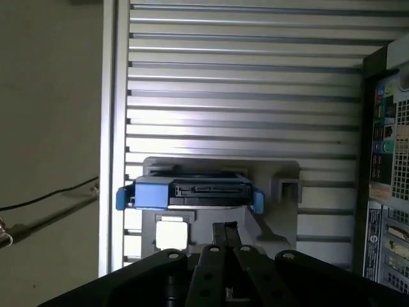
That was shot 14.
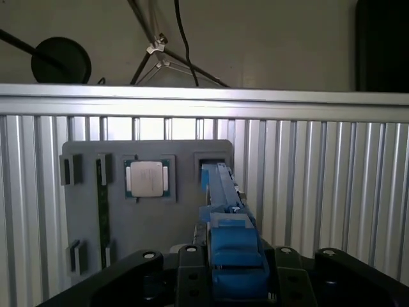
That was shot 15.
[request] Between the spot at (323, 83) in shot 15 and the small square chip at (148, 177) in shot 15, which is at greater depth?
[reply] the spot at (323, 83) in shot 15
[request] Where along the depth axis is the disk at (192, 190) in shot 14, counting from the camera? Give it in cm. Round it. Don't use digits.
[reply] twenty-one centimetres
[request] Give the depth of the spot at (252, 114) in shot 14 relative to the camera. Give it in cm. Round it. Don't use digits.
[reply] thirty-five centimetres
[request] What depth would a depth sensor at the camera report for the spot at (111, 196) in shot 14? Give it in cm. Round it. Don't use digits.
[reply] thirty-seven centimetres
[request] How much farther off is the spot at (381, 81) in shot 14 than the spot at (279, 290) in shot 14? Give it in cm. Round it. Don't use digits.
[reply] twenty-three centimetres
